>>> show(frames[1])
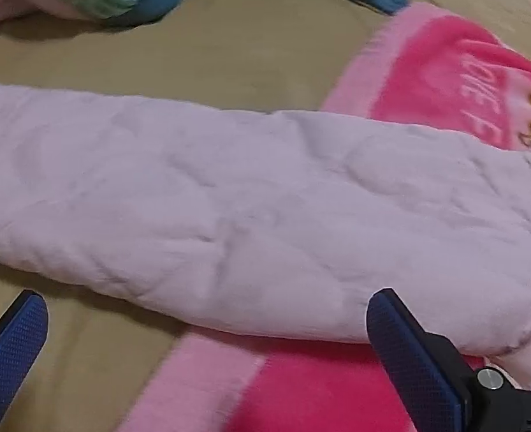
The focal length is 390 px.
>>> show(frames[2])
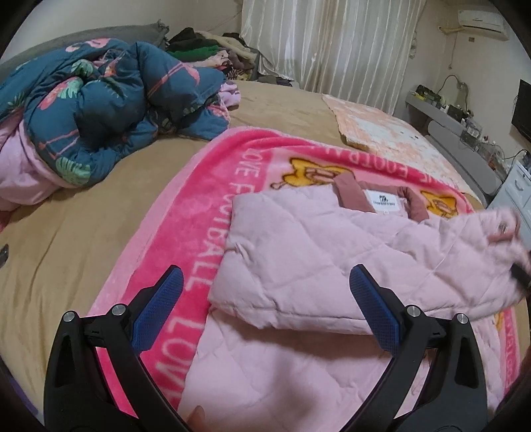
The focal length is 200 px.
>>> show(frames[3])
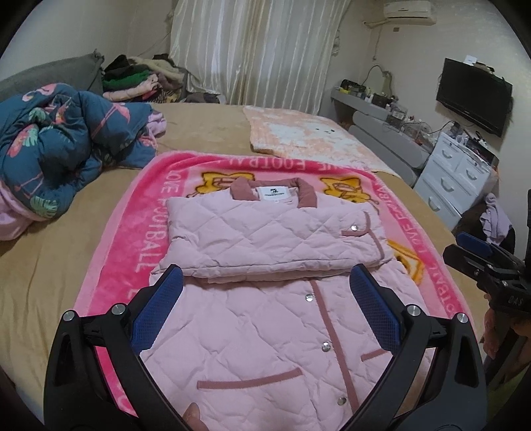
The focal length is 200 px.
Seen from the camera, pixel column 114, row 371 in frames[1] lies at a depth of 18 cm.
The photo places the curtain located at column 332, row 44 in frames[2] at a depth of 169 cm.
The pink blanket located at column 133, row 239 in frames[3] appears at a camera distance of 40 cm.
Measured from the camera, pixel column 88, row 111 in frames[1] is 25 cm away.
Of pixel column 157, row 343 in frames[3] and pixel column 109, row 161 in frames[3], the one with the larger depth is pixel column 109, row 161 in frames[3].
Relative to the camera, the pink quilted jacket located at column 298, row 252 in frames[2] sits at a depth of 21 cm.
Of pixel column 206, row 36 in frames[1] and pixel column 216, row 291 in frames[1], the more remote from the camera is pixel column 206, row 36 in frames[1].
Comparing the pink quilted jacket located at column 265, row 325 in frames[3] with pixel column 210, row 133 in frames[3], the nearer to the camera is the pink quilted jacket located at column 265, row 325 in frames[3].
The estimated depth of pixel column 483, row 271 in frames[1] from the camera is 20 cm.
